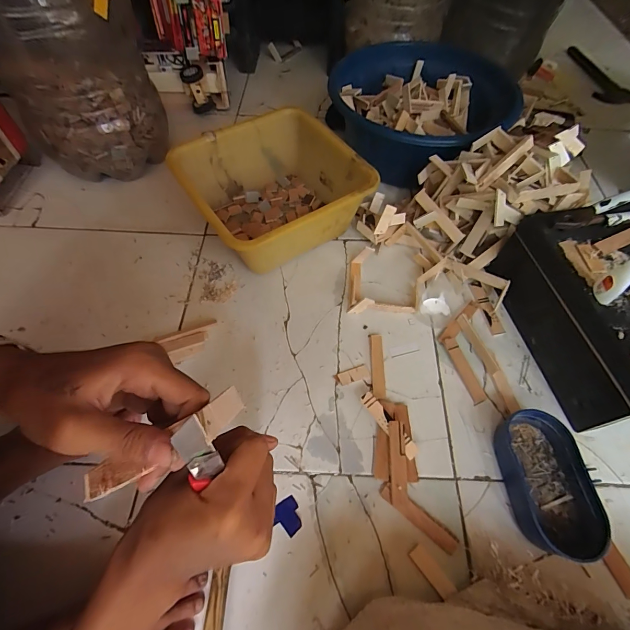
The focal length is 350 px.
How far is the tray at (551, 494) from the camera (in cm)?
42.3
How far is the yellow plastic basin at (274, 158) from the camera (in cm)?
61.3
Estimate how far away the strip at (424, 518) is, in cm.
41.7
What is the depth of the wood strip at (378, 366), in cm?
51.7
